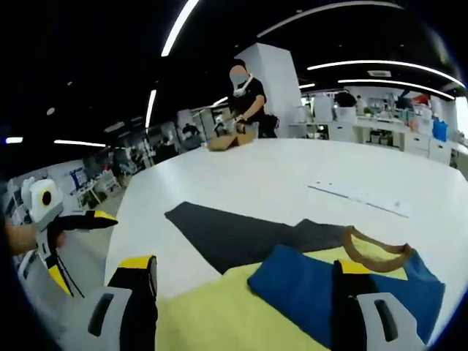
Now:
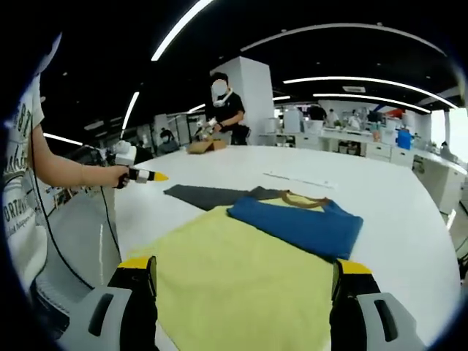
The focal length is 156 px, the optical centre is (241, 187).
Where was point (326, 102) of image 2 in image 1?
[351, 89]
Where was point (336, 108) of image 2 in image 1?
[362, 94]
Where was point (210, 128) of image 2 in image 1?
[232, 121]
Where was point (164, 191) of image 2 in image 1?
[165, 214]
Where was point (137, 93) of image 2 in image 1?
[154, 91]
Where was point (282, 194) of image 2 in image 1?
[344, 236]
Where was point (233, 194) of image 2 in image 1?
[262, 231]
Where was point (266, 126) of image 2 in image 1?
[295, 115]
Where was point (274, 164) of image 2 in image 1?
[318, 168]
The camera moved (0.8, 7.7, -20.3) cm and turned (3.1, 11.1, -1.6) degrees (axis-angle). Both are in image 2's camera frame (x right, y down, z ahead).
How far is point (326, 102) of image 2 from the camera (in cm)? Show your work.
In image 1: (351, 89)
Lens distortion: too large to triangulate
Estimated depth ~ 478.9 cm
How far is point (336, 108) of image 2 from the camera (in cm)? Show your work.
In image 1: (362, 94)
Lens distortion: too large to triangulate
Estimated depth ~ 462.0 cm
